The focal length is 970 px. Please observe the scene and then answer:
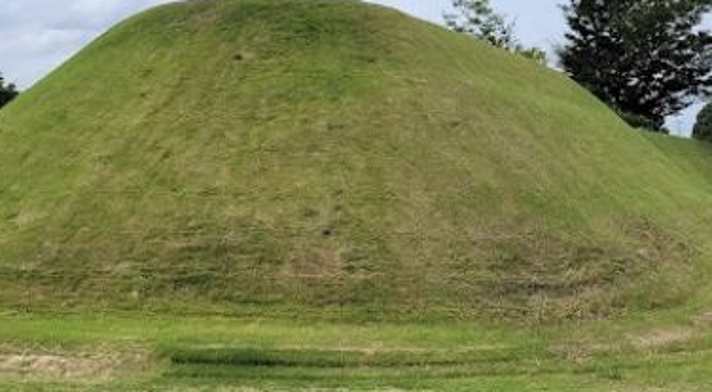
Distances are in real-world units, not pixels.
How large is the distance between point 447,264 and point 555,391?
20.7 ft

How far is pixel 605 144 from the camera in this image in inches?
1326

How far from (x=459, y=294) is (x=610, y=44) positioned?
62.2 metres

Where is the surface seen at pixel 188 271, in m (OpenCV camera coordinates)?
(-3.70, 1.67, 21.76)

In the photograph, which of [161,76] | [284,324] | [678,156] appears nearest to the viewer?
[284,324]

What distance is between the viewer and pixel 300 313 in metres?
20.3

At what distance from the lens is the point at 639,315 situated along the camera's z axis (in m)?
21.1

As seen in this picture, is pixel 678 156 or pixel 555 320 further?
pixel 678 156

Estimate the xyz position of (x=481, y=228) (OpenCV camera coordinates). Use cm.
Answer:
(305, 78, 2346)

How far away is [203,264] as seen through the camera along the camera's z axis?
21938mm

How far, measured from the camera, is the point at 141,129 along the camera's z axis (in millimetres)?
27190

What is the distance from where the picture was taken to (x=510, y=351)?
1870 centimetres

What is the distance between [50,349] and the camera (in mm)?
18434

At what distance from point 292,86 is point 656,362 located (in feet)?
45.7

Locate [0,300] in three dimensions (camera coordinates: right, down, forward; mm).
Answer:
(-7711, 2262, 21552)

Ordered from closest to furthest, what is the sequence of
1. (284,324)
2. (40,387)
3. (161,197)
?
(40,387)
(284,324)
(161,197)

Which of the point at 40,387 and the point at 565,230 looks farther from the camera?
the point at 565,230

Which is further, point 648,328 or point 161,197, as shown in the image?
point 161,197

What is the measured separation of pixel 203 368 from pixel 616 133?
23468 millimetres

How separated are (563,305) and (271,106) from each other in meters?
10.5

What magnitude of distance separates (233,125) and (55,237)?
5.84 meters

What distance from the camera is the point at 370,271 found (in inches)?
850

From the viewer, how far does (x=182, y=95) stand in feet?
93.2
